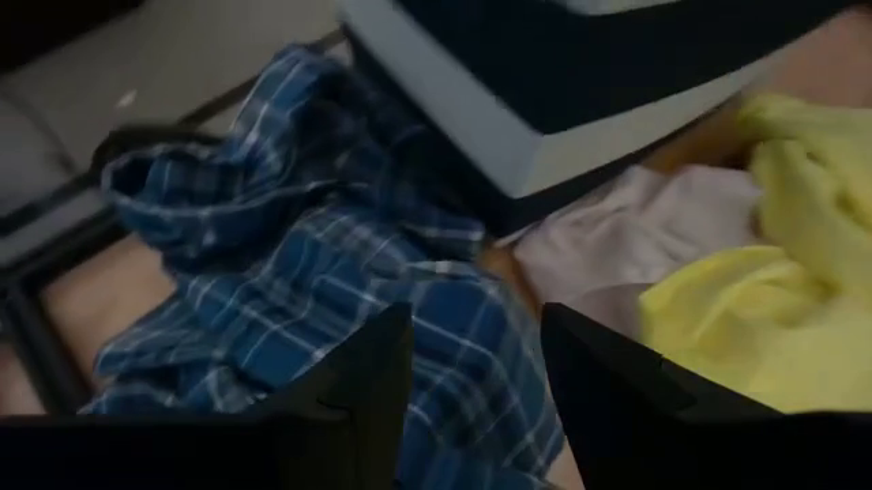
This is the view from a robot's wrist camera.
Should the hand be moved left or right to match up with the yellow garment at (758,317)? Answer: Right, as far as I can tell.
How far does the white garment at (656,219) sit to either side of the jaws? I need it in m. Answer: Looks like 0.156 metres to the right.
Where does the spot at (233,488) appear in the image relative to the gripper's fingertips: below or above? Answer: In the image, the spot at (233,488) is below the gripper's fingertips.
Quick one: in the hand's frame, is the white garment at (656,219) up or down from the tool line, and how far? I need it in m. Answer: It's 0.039 metres down.
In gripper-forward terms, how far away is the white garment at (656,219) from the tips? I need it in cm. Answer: 23.0 centimetres more.
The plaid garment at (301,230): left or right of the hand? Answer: That's left.
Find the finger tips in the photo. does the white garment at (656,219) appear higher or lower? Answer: The white garment at (656,219) is higher in the photo.
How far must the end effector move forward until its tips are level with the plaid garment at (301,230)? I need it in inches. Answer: Estimated 5.5 inches.
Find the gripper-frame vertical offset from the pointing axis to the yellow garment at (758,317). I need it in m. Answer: Go 0.073 metres down.
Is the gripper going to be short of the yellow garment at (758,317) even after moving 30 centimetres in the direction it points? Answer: no
